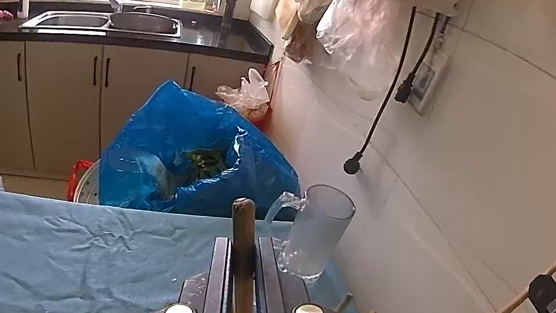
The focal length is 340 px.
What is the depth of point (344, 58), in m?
0.620
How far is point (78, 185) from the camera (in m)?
0.856
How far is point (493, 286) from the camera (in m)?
0.349
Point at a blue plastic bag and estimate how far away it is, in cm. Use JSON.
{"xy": [142, 171], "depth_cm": 76.0}
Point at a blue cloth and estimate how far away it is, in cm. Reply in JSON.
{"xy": [15, 272], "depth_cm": 39.0}
